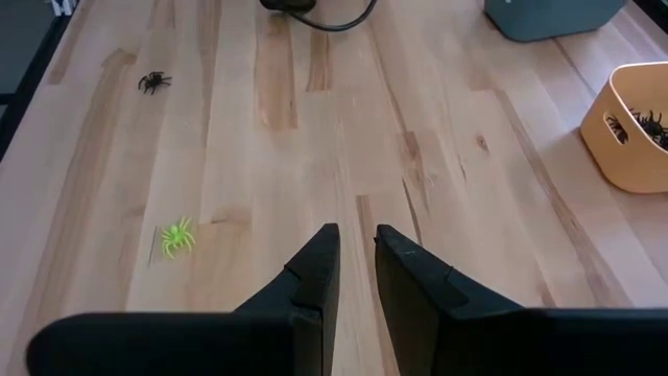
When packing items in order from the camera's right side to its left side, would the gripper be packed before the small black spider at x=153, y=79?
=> Yes.
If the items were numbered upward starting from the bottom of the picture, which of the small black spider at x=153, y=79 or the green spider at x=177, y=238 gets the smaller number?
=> The green spider.
